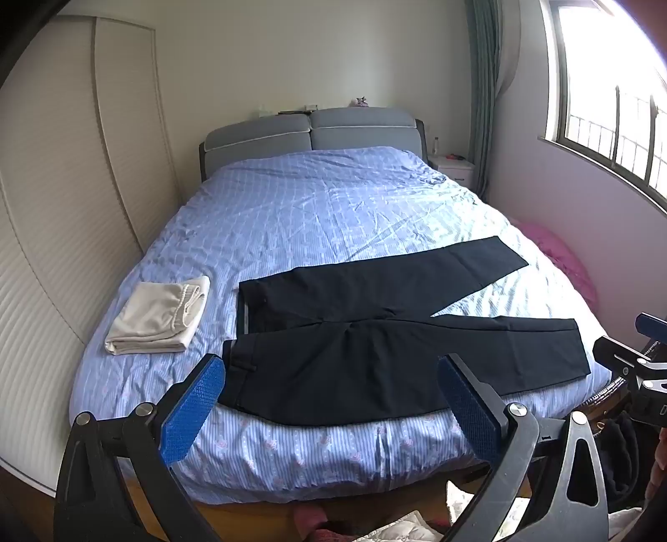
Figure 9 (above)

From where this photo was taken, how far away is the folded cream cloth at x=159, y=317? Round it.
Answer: Approximately 2 feet
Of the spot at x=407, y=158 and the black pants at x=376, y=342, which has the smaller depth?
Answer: The black pants at x=376, y=342
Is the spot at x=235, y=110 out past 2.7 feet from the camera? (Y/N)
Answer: Y
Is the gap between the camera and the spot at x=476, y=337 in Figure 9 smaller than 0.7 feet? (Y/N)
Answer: N
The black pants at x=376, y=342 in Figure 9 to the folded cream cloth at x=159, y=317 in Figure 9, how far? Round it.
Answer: Approximately 2 feet
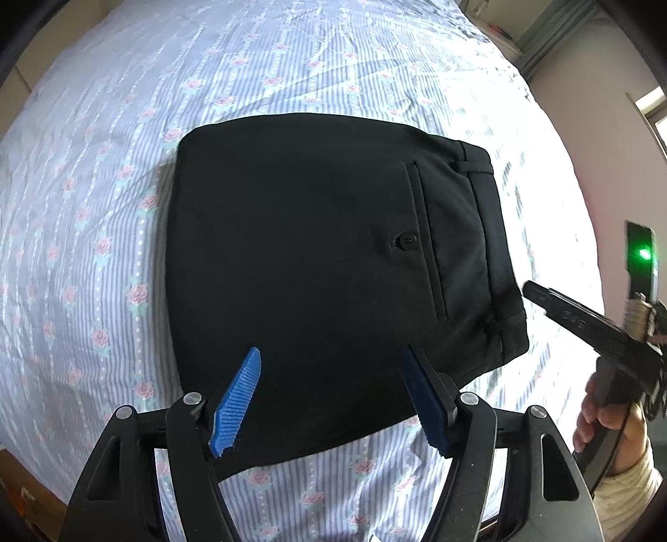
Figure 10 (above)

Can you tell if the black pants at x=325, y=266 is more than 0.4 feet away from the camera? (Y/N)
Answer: Y
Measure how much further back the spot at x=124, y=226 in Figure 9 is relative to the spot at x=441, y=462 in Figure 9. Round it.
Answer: Approximately 3 feet
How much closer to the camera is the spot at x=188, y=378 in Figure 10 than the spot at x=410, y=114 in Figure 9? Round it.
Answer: 6 feet
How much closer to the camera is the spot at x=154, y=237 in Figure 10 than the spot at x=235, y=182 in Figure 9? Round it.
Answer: 4 feet
